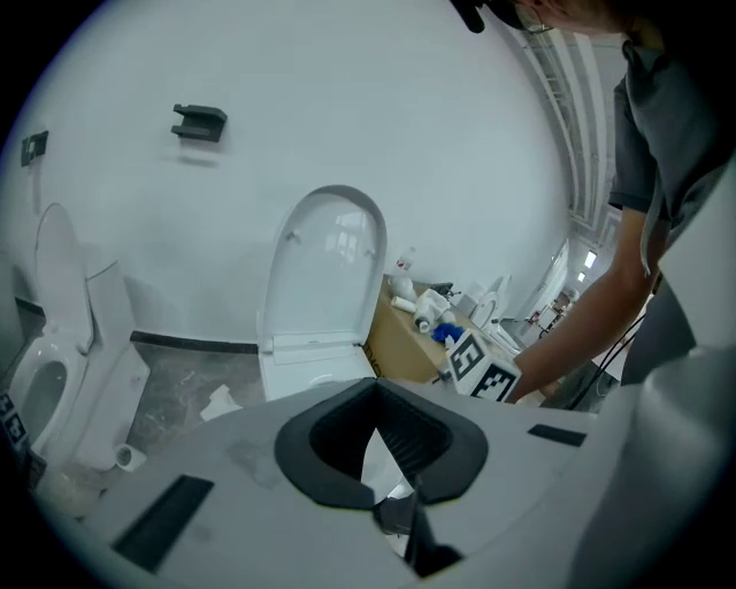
Which is closer: the point at 332,312, the point at 411,440?
Closer: the point at 411,440

Who's closer to the camera, the point at 427,426 or the point at 361,328?
The point at 427,426 is closest.

Report the depth value at the point at 322,175. (Unit: cm)
56.5 centimeters, roughly.

Check whether the distance from the camera to the point at 265,379 is below 20 centimeters. Answer yes or no.
No.

